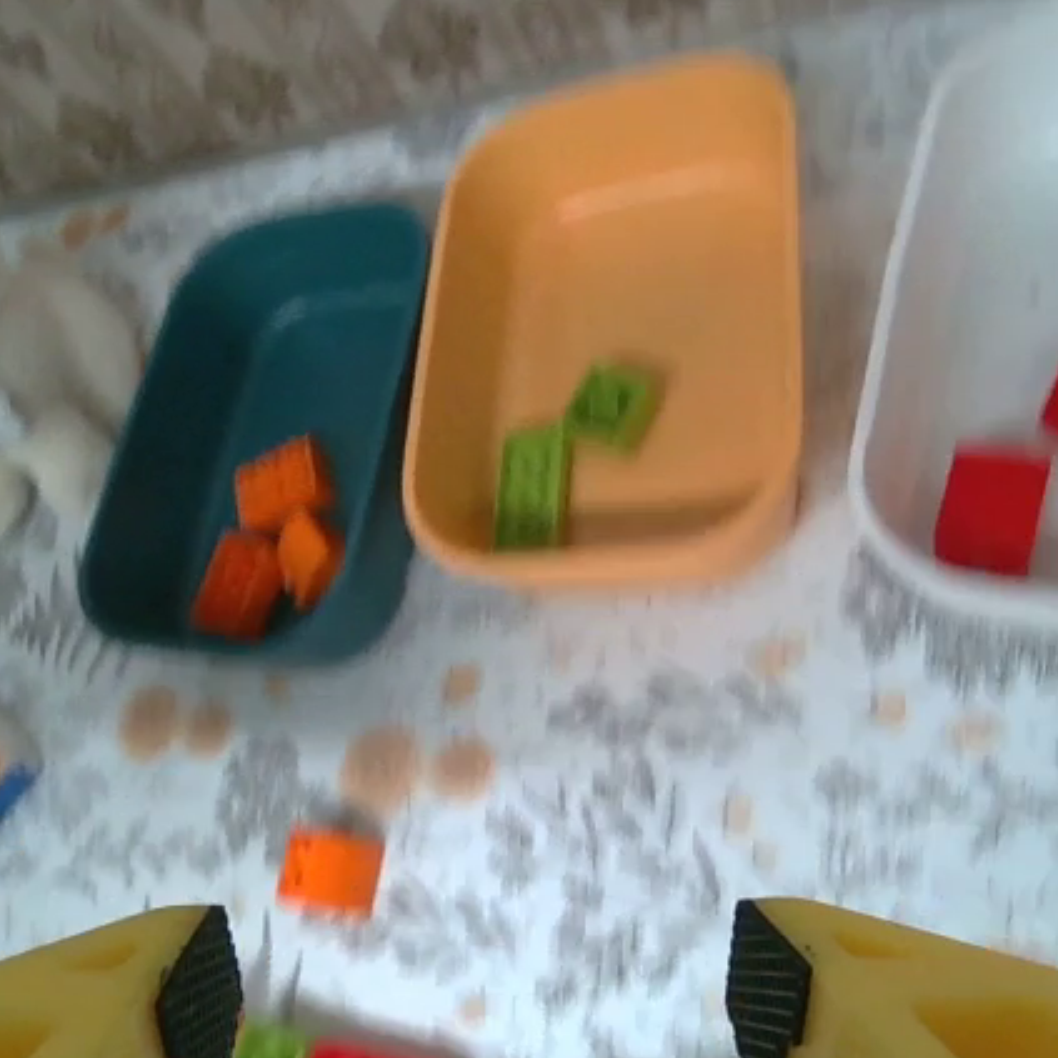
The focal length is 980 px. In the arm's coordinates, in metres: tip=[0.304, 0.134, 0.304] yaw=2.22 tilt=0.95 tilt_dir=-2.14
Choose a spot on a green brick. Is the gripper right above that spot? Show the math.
Green brick: at (534, 461)
Spot straight below the gripper: (852, 993)
Offset right in the image ≈ -0.101 m
Offset up in the image ≈ 0.232 m
Image right, in the arm's axes = (cos(yaw), sin(yaw)) = (cos(2.22), sin(2.22)) = (-0.605, 0.797)
Image up, in the arm's axes = (-sin(yaw), cos(yaw)) = (-0.797, -0.605)
Move = offset right × image right + offset up × image up = -0.101 × (-0.605, 0.797) + 0.232 × (-0.797, -0.605) = (-0.124, -0.221) m
Target = tip + move = (0.304, 0.134) + (-0.124, -0.221) = (0.180, -0.087) m
Distance to move = √((-0.124)² + (-0.221)²) = 0.253 m
Lined up (within 0.02 m)? 0.253 ≥ 0.02, so no
